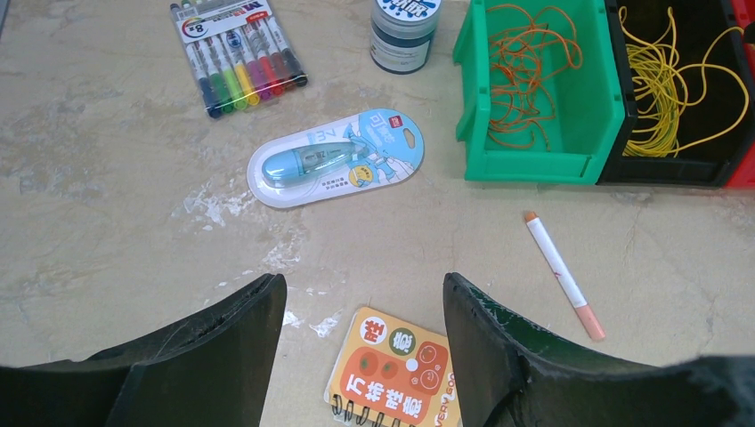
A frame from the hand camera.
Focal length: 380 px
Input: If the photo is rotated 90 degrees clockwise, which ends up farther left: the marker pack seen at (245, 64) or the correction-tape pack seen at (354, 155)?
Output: The correction-tape pack.
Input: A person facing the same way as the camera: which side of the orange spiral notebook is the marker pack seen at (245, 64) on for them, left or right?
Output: Left.
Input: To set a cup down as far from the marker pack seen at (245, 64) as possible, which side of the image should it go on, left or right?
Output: Right.
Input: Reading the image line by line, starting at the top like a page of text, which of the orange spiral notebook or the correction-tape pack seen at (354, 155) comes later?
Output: The orange spiral notebook.
